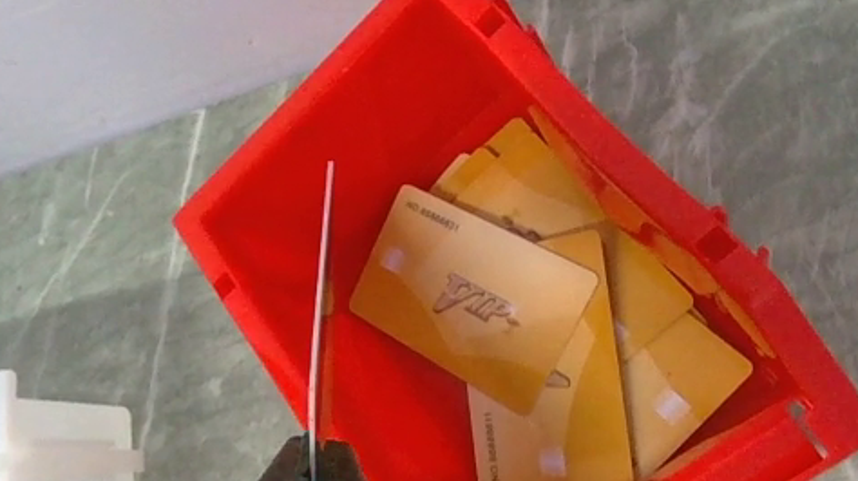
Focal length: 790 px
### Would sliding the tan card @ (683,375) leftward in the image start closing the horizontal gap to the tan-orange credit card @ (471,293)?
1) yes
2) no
1)

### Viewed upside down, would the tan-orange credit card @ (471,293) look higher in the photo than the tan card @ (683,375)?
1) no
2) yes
1)

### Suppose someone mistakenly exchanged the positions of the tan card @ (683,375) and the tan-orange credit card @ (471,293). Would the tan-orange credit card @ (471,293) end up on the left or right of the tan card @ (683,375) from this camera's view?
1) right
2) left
1)

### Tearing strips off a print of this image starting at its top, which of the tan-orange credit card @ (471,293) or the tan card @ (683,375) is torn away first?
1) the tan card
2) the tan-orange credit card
2)

